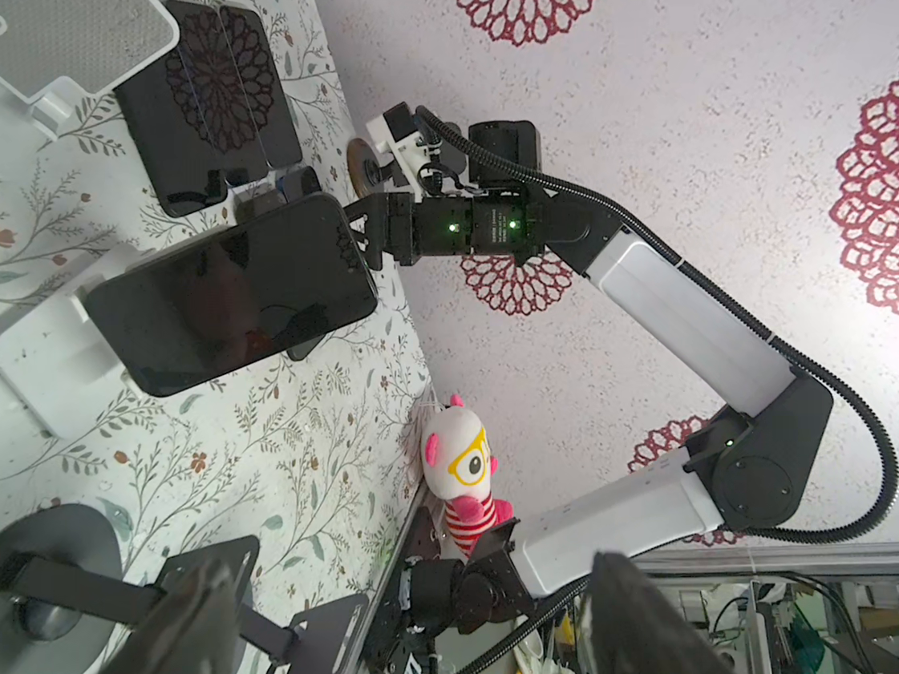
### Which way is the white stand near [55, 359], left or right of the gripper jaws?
left

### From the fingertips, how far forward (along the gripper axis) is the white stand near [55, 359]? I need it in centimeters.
around 18.6 centimeters

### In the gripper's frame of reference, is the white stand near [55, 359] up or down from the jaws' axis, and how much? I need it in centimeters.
down by 8.2 centimeters

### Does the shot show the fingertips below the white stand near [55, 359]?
yes

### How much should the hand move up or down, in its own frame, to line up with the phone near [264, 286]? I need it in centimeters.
down by 4.6 centimeters

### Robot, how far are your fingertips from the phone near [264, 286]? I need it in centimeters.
around 21.7 centimeters

